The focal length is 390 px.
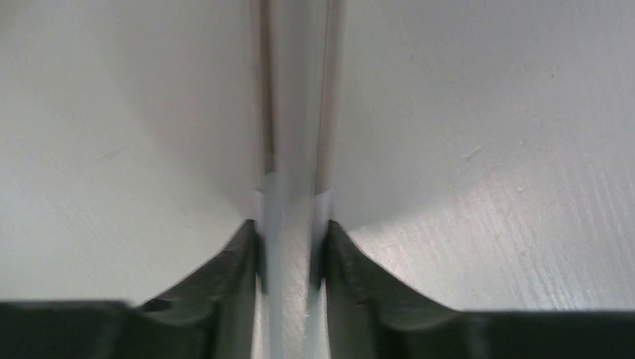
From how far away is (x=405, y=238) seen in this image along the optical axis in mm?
152

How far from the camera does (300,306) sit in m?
0.16

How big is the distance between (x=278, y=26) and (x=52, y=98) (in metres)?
0.09

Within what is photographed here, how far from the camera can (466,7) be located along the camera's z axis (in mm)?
125

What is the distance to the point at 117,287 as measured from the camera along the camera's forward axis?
17.2cm

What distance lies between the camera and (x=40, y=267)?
0.17m

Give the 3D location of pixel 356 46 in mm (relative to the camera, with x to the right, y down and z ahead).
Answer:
(13, -44, 131)

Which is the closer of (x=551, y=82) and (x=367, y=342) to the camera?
(x=367, y=342)

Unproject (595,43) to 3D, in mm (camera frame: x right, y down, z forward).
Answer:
(86, -42, 125)

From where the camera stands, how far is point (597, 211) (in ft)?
0.47

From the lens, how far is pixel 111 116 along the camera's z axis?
0.478 ft

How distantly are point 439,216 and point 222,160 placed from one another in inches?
3.32

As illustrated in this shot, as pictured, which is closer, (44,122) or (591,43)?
(591,43)

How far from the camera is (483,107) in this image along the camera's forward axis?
0.13 meters

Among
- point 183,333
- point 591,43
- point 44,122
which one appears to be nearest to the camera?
point 183,333

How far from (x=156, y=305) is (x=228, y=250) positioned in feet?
0.12

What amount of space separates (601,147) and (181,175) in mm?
150

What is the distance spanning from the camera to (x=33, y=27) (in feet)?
0.45

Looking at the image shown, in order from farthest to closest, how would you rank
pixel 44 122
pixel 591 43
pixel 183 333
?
pixel 44 122
pixel 591 43
pixel 183 333

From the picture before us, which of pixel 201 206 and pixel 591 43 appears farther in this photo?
pixel 201 206

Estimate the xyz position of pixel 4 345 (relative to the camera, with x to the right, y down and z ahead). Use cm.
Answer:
(-2.6, 1.4, 3.1)

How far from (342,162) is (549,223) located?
0.258 feet

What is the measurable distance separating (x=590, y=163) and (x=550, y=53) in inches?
1.61
